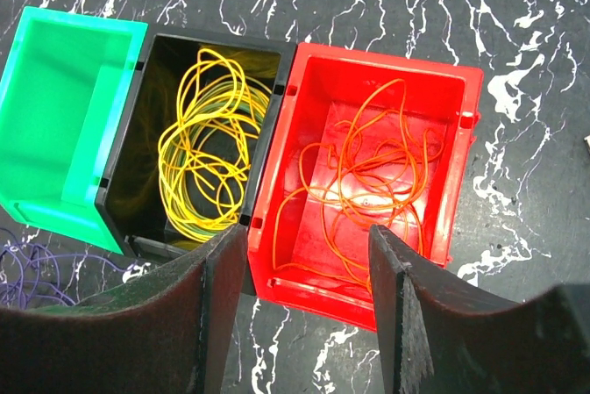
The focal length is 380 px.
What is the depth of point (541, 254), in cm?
27.7
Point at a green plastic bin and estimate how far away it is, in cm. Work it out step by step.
Location: (57, 109)
Endpoints: (43, 228), (73, 14)
Size in pixels = √((73 − 43)² + (228 − 14)²) = 216 px
True size ≈ 18.2 cm
Depth = focal length × true size / size in pixels = 380 × 18.2 / 216 = 32.0 cm
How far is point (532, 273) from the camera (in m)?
0.277
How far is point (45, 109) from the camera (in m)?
0.333
